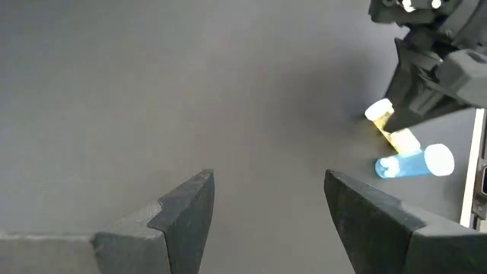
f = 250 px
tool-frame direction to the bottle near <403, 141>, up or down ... down
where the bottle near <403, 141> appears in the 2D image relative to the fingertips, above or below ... above
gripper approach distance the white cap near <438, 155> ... 10cm
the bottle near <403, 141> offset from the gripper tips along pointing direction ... 15cm
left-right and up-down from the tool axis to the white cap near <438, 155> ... right: 16cm, down: 3cm
